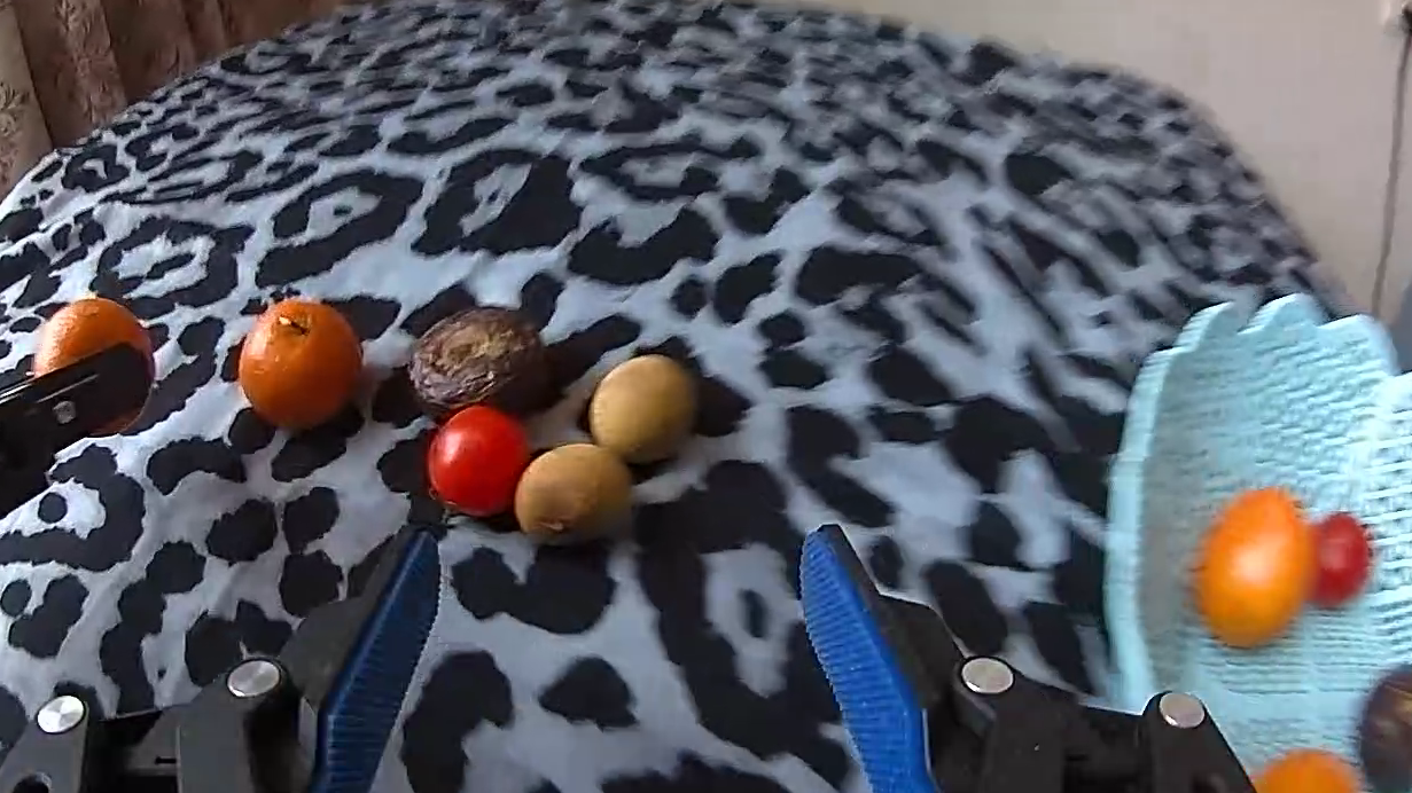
Looking at the picture, what's the actual width of one of the tan fruits (cm)? No need to be exact. Write numbers in words. Answer: three centimetres
Does the tomato surpass 1 centimetre in width? Answer: yes
So how far away from us is the light blue lattice basket in this picture (cm)? No need to be exact. Write numbers in words. Answer: fourteen centimetres
